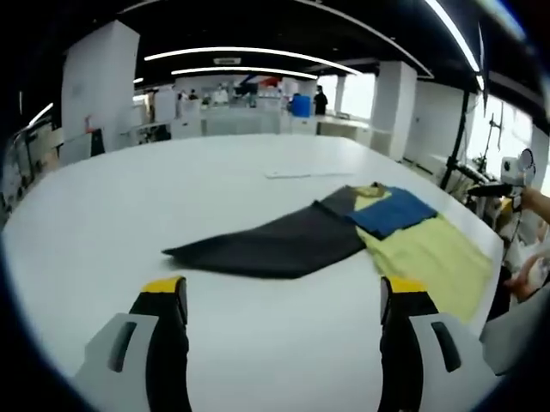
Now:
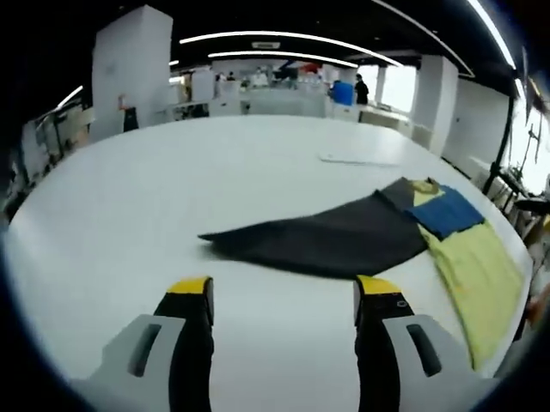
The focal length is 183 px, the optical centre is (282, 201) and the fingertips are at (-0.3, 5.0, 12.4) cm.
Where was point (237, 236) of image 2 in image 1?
[194, 249]
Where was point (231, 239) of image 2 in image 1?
[190, 252]
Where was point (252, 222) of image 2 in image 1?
[206, 236]
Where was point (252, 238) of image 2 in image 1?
[207, 250]
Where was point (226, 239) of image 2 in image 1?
[186, 252]
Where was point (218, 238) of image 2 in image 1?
[178, 252]
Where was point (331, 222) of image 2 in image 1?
[275, 232]
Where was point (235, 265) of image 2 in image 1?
[194, 273]
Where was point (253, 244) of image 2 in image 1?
[207, 255]
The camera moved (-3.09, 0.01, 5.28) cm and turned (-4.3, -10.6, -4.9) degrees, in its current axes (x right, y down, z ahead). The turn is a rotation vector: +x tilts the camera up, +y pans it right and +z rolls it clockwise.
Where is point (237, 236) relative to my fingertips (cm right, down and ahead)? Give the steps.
Match in image 1: (194, 249)
Lens distortion: too large to triangulate
Depth ~ 19.7 cm
Right of the camera ~ -5.0 cm
Down from the camera ~ 3.9 cm
Offset = (right, down, depth) - fingertips = (-5.0, 3.9, 19.7) - (-0.3, 5.0, 12.4) = (-4.7, -1.1, 7.3) cm
Is that point where the fingertips would close? no
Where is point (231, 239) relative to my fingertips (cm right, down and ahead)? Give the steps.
Match in image 1: (190, 252)
Lens distortion: too large to triangulate
Depth ~ 19.5 cm
Right of the camera ~ -5.7 cm
Down from the camera ~ 4.3 cm
Offset = (right, down, depth) - fingertips = (-5.7, 4.3, 19.5) - (-0.3, 5.0, 12.4) = (-5.4, -0.7, 7.1) cm
Is that point where the fingertips would close? no
